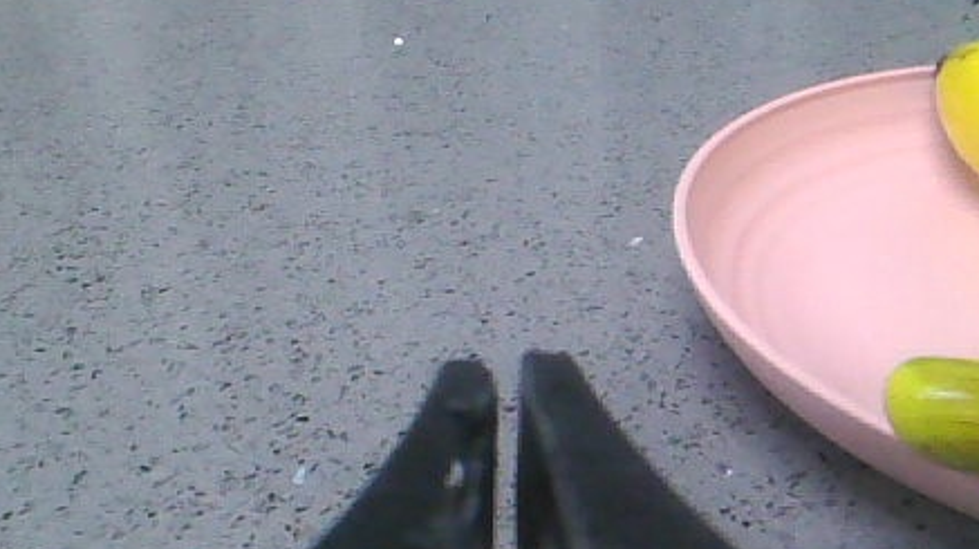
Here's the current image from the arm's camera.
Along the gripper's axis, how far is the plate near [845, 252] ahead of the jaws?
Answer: 6.7 in
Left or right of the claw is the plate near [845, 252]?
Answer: right
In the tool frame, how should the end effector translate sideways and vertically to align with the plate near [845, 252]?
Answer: 3.7 in to the right, then 2.0 in down
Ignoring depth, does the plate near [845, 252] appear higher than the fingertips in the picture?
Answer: yes
